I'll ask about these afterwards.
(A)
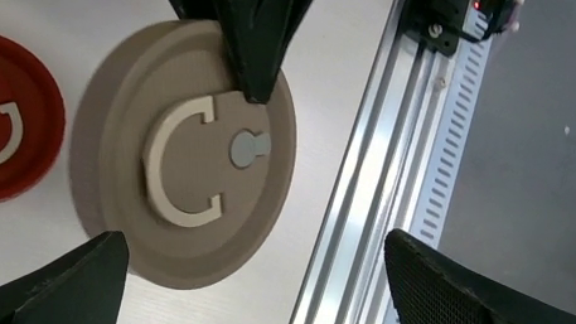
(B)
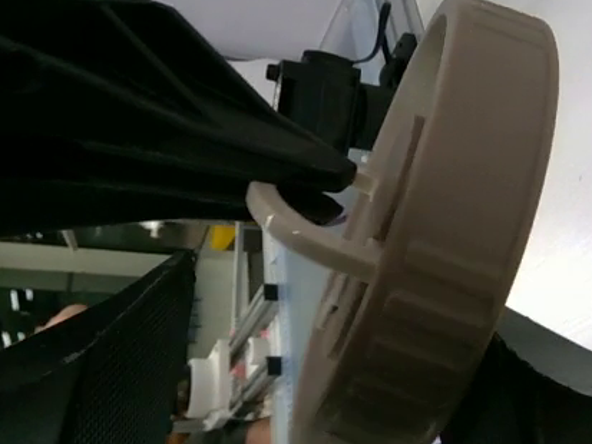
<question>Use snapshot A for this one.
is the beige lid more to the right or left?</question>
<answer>left</answer>
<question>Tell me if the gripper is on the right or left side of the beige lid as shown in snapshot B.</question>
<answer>left</answer>
